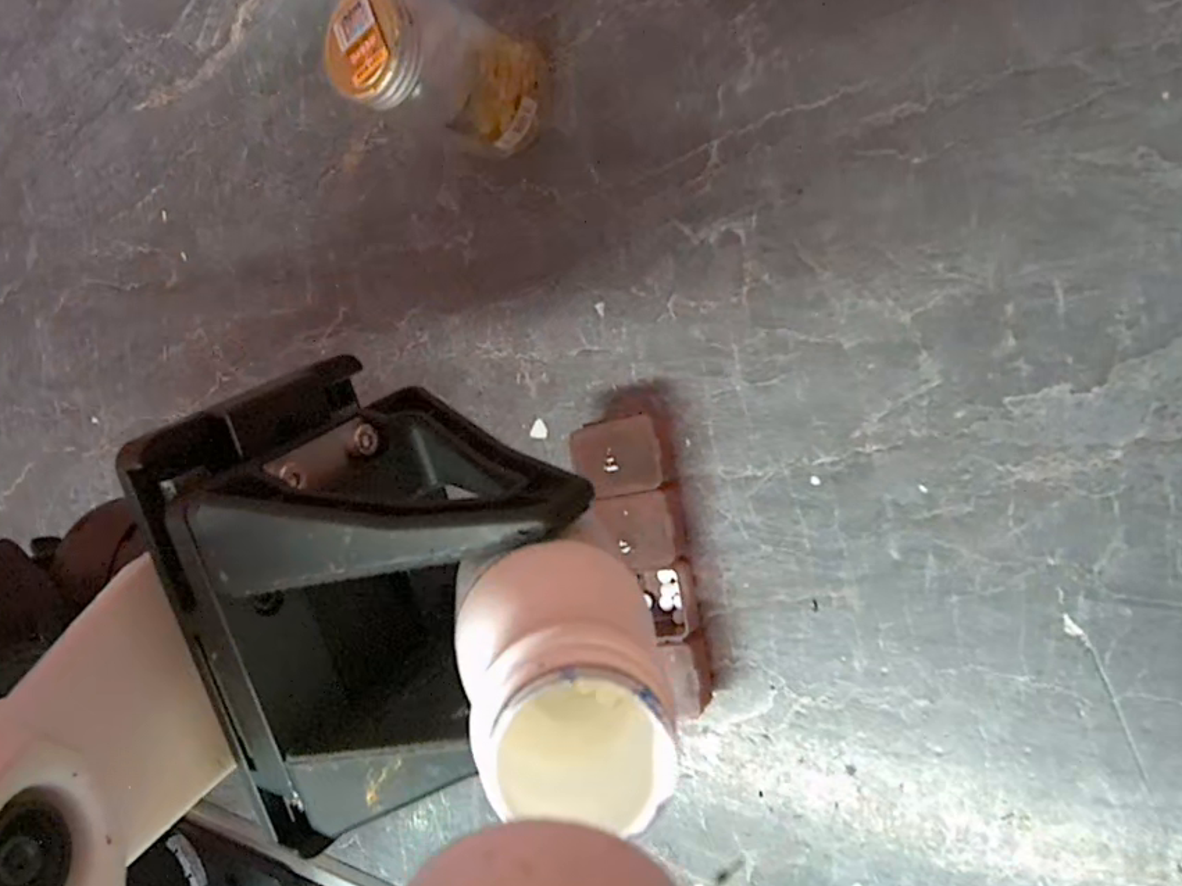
- Let me know the length of the small amber bottle.
- Around 9.4 centimeters
- distance camera the small amber bottle
- Around 34.3 centimeters
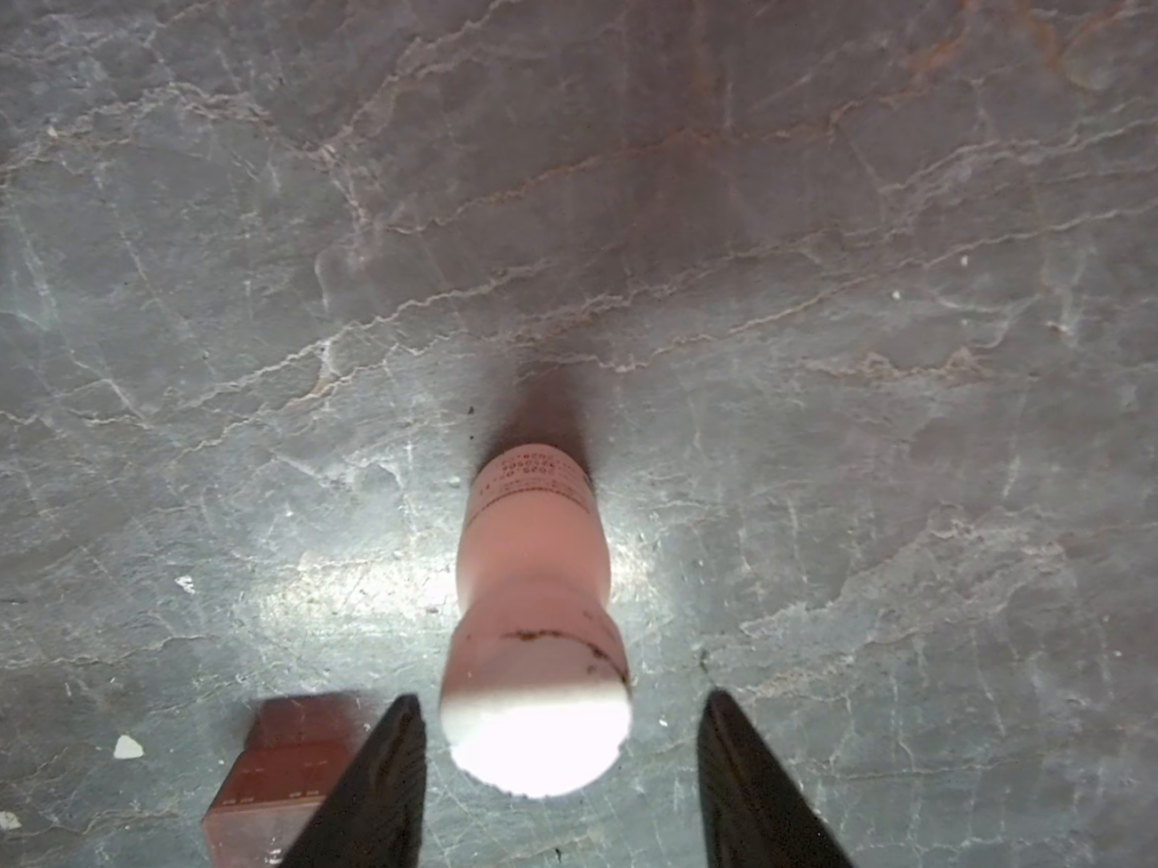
- distance camera the round white cap
- Around 9.6 centimeters
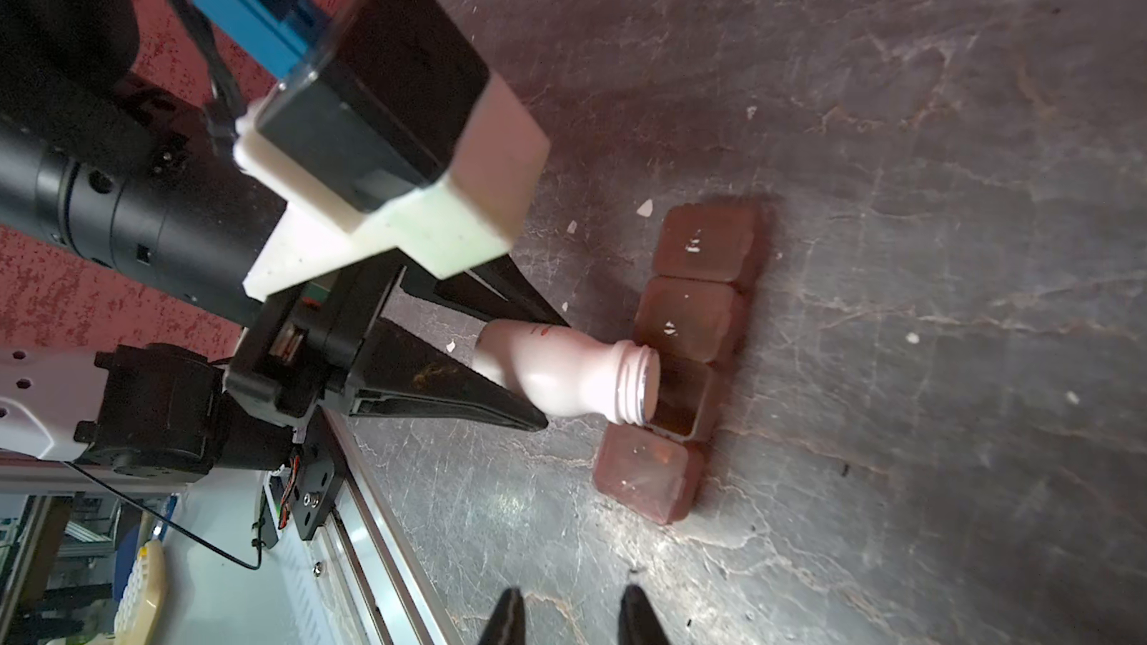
- distance camera the white bottle @ (574,375)
- Around 17.8 centimeters
